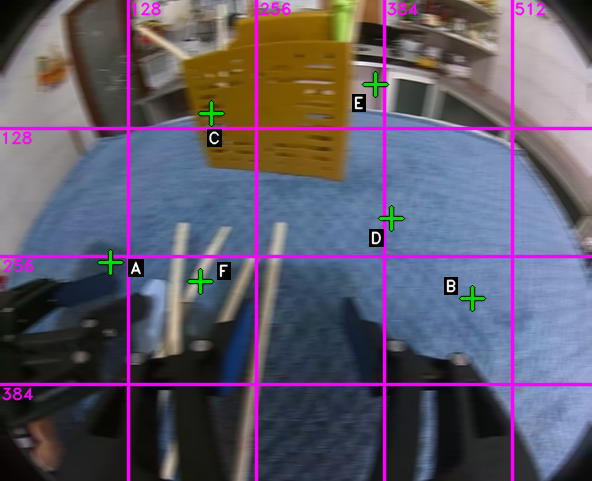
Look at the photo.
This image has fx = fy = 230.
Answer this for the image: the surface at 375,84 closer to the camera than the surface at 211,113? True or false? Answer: false
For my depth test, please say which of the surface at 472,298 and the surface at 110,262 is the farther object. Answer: surface at 110,262
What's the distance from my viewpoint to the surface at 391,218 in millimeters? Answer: 181
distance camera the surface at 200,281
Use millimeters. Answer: 152
